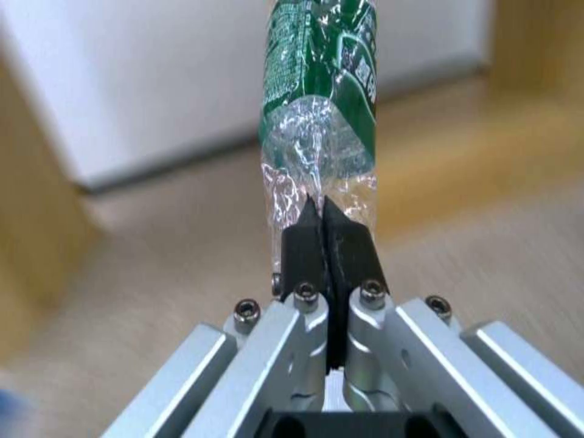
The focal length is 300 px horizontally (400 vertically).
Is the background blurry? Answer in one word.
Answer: Yes
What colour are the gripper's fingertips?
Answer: Black
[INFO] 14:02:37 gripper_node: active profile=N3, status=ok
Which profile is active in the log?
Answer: The active profile is N3.
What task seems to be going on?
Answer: A gripper is holding up a crumpled clear plastic item.
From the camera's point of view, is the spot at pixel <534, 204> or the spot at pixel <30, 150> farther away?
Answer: The spot at pixel <30, 150>
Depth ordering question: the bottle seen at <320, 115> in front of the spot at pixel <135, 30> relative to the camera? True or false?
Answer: True
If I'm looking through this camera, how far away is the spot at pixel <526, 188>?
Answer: 54 centimeters
